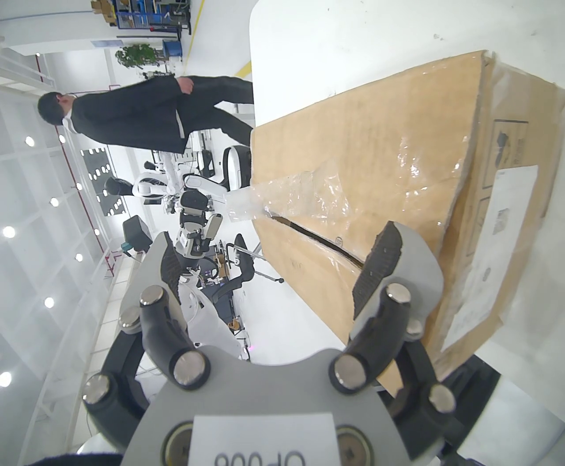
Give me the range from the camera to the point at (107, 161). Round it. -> Approx. 565 centimeters
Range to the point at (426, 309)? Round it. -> Approx. 8 centimeters
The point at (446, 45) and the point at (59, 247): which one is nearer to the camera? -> The point at (446, 45)
